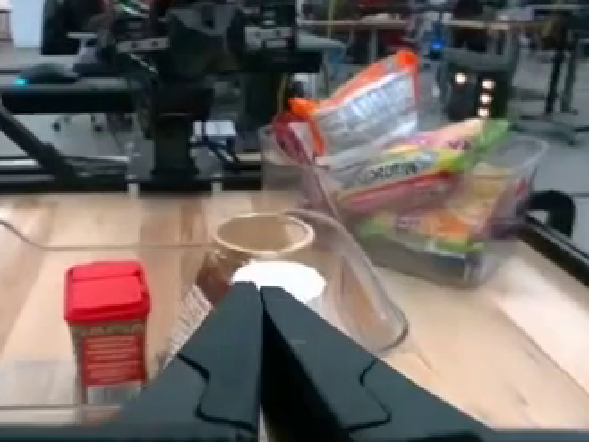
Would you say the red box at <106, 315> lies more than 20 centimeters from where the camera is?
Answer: Yep
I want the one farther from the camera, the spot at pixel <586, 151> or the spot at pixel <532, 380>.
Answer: The spot at pixel <586, 151>
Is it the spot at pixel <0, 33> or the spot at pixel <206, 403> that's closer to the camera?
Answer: The spot at pixel <206, 403>
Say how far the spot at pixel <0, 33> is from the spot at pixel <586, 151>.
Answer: 421.0 centimeters
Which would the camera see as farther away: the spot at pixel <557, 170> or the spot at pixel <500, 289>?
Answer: The spot at pixel <557, 170>
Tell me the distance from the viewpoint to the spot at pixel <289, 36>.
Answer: 58.6 centimeters
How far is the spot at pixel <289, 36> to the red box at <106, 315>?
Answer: 38.2 centimeters
